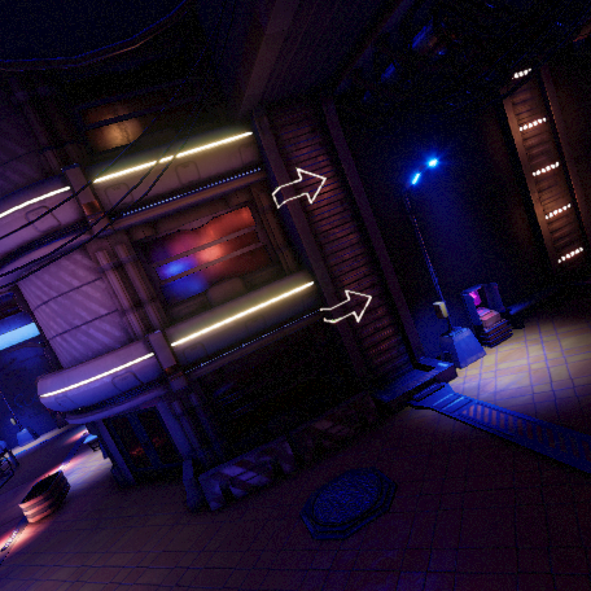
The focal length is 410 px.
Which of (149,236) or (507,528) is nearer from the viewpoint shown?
(507,528)

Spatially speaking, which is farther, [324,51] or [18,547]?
[18,547]

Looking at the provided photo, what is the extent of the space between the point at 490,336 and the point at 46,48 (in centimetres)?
1513

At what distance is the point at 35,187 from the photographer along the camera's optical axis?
11.2 metres

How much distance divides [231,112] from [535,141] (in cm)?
1105

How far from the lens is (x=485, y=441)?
8520mm

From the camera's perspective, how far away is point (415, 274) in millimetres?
13858

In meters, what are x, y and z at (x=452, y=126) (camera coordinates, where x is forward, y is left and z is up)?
(14.34, -5.47, 5.79)

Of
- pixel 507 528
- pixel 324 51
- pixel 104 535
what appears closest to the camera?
pixel 507 528

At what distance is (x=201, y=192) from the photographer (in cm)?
1238

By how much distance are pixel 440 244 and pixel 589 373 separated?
6.36 meters

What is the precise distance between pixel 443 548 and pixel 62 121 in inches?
531

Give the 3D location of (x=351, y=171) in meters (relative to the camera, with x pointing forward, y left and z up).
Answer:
(12.86, -1.77, 3.75)

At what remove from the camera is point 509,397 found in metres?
9.79

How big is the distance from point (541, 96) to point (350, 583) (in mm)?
16994

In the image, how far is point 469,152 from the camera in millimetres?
14513

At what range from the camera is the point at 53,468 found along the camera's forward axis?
69.8 ft

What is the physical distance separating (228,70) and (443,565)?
39.7ft

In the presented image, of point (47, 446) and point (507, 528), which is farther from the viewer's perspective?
point (47, 446)

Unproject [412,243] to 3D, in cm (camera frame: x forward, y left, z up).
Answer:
(1385, -399, 174)

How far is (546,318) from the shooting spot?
13.6 meters

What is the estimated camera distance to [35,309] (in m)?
13.4

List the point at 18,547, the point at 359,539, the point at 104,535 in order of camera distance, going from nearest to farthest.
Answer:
the point at 359,539 → the point at 104,535 → the point at 18,547
